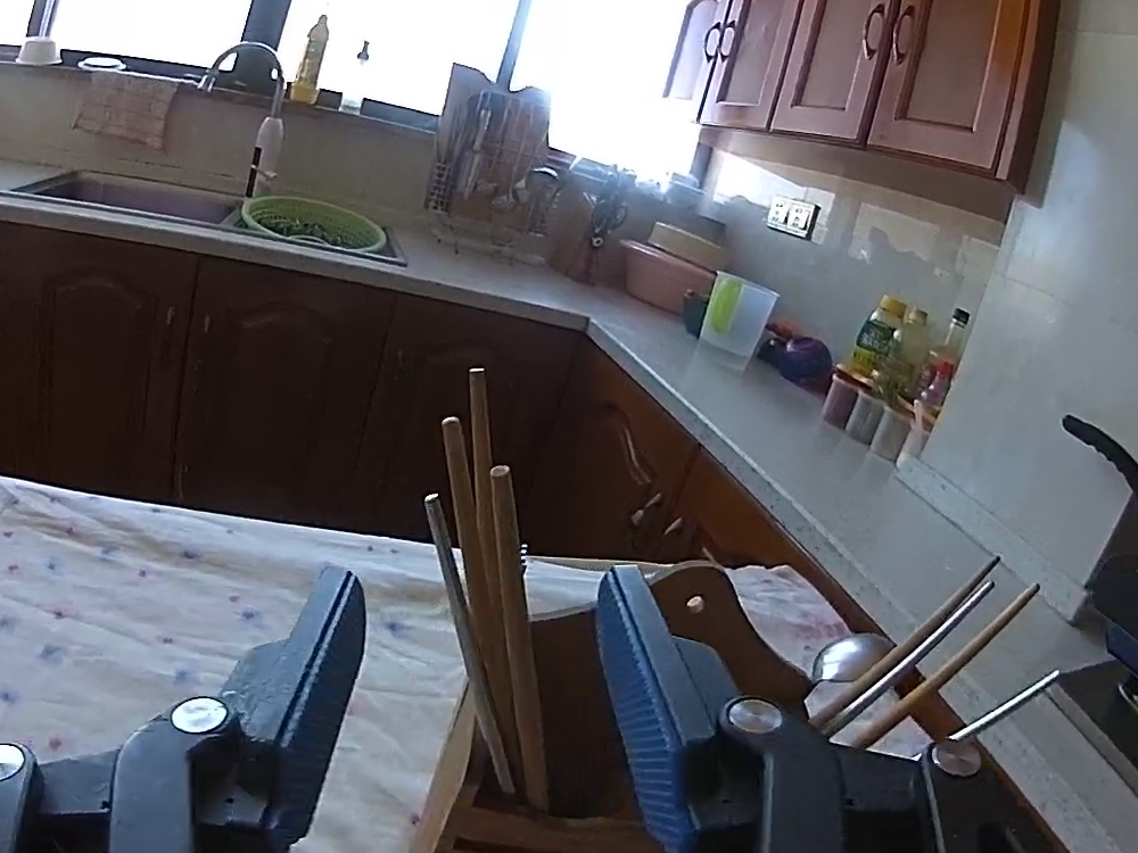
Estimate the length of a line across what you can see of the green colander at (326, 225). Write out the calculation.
Real span ~ 30.0 cm
Opposite edges: (241, 210), (386, 236)
Apparent span = sqrt((386 - 241)**2 + (236 - 210)**2) = 147 px
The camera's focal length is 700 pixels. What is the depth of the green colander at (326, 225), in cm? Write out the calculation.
Distance = focal length * real span / apparent span = 700 * 30.0 / 147 = 142.9 cm
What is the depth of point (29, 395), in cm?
114.1
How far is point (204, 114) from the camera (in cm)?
147.7
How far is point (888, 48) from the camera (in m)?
0.90
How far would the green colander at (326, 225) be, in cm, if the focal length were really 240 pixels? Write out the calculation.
Distance = focal length * real span / apparent span = 240 * 30.0 / 147 = 49.0 cm
